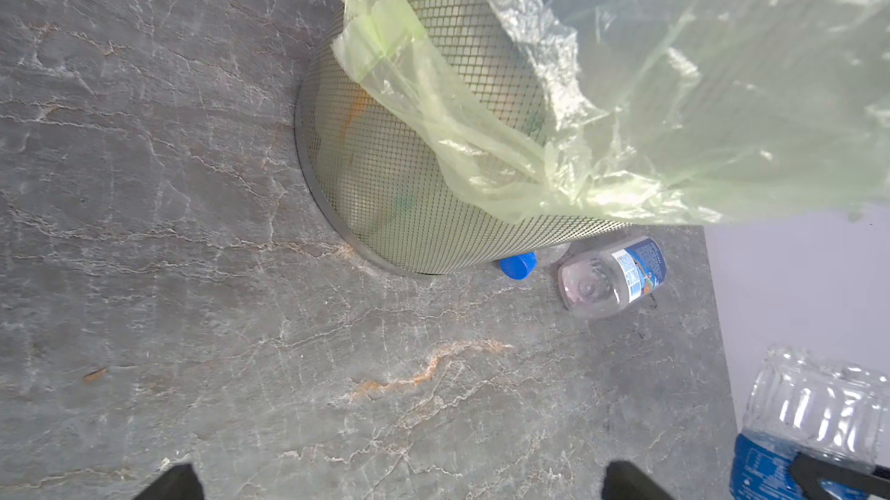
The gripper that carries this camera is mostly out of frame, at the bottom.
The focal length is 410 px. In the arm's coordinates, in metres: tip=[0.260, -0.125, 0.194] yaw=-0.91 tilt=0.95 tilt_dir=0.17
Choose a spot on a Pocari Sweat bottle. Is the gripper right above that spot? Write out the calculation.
Pocari Sweat bottle: pixel (816, 406)
Where the gripper would land: (214, 443)
Gap right in the image ≈ 0.358 m
Gap up in the image ≈ 0.018 m
Image right, in the arm's axes = (cos(yaw), sin(yaw)) = (cos(-0.91), sin(-0.91)) = (0.614, -0.790)
Image up, in the arm's axes = (-sin(yaw), cos(yaw)) = (0.790, 0.614)
Move = gap right * image right + gap up * image up = 0.358 * (0.614, -0.790) + 0.018 * (0.790, 0.614) = (0.234, -0.272) m
Target = tip + move = (0.260, -0.125) + (0.234, -0.272) = (0.494, -0.397) m
Distance to move = sqrt(0.234^2 + (-0.272)^2) = 0.359 m
Lined up (within 0.02 m)? 0.359 >= 0.02, so no
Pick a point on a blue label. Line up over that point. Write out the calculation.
Blue label: pixel (764, 488)
Where the gripper would land: (214, 443)
Gap right in the image ≈ 0.351 m
Gap up in the image ≈ -0.034 m
Image right, in the arm's axes = (cos(yaw), sin(yaw)) = (cos(-0.91), sin(-0.91)) = (0.614, -0.790)
Image up, in the arm's axes = (-sin(yaw), cos(yaw)) = (0.790, 0.614)
Move = gap right * image right + gap up * image up = 0.351 * (0.614, -0.790) + (-0.034) * (0.790, 0.614) = (0.189, -0.298) m
Target = tip + move = (0.260, -0.125) + (0.189, -0.298) = (0.449, -0.423) m
Distance to move = sqrt(0.189^2 + (-0.298)^2) = 0.353 m
Lined up to begin with (within 0.02 m)? 0.353 >= 0.02, so no
